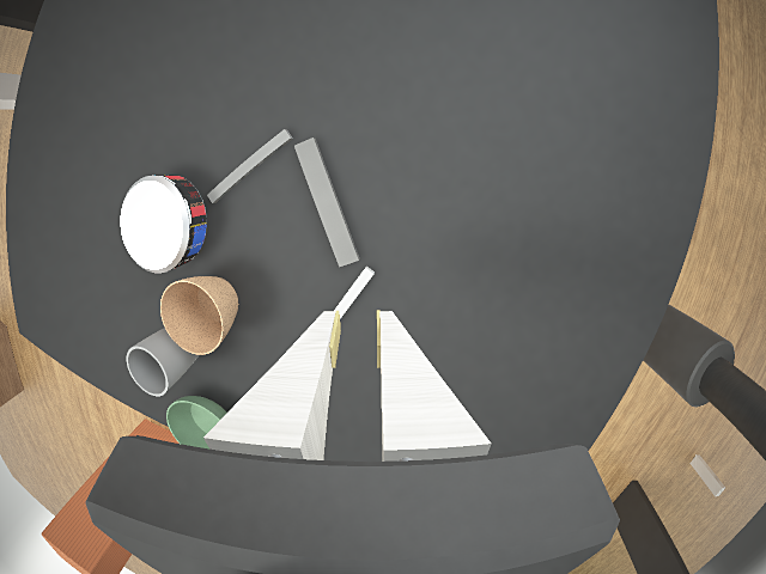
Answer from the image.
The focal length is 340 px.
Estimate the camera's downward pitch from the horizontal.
72 degrees
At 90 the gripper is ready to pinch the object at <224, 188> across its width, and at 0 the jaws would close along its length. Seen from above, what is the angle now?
33 degrees
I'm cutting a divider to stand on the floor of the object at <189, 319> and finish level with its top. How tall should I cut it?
46 millimetres
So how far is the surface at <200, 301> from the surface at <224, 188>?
110 millimetres
